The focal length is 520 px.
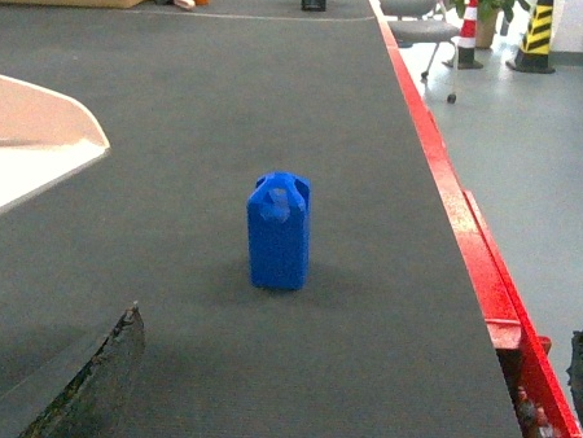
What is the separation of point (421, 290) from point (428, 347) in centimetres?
6.6

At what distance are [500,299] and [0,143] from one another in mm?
418

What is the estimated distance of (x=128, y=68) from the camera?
1.03 metres

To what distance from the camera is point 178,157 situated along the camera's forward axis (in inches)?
26.81

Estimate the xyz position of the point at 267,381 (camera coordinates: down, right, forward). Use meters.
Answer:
(0.115, -0.016, 0.364)

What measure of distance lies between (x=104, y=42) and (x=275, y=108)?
0.57 meters

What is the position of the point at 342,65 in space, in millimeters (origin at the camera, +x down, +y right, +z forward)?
(-321, 108, 1068)

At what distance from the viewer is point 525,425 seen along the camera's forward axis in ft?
1.25

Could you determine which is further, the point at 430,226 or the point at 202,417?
the point at 430,226

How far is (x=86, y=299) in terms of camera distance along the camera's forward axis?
17.16 inches

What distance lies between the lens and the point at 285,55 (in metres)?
1.13

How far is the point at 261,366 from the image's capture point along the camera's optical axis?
1.232 ft

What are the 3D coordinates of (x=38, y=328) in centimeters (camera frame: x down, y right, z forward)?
(8.6, -19.7, 40.9)

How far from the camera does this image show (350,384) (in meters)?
0.36

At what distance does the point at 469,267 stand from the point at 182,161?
1.248 ft

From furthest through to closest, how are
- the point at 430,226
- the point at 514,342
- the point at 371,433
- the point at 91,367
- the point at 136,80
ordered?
the point at 136,80 > the point at 430,226 > the point at 514,342 > the point at 371,433 > the point at 91,367

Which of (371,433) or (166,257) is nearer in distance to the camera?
(371,433)

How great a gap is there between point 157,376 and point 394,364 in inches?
6.71

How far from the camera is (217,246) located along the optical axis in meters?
0.50

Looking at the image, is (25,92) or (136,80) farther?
(136,80)

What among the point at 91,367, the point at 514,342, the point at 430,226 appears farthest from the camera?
the point at 430,226

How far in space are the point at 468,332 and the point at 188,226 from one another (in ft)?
0.95

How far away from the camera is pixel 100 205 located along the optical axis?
22.34 inches
